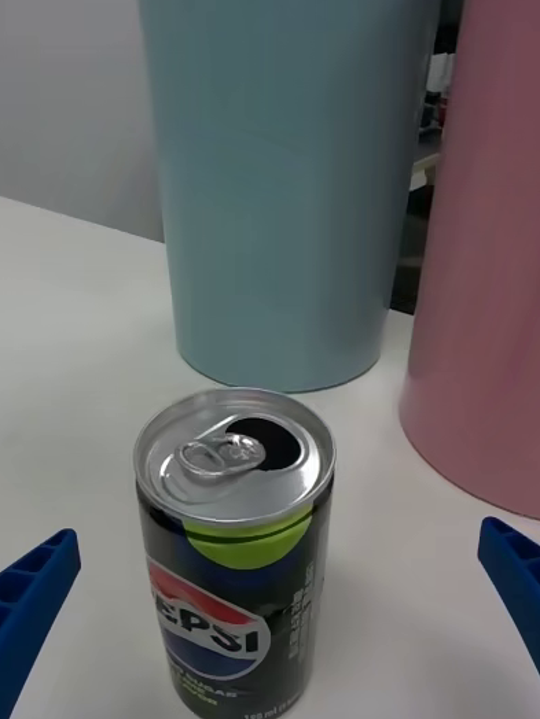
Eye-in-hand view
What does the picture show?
A small dark Pepsi can stands on a white surface in front of a blue-green cylinder and a pink one, with blue gripper fingers at the edges.
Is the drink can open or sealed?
The drink can is open.
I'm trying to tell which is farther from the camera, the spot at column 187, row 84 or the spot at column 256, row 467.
the spot at column 187, row 84
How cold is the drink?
I can't tell the drink's temperature from a photo.
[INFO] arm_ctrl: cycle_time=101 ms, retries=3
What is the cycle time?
101 ms
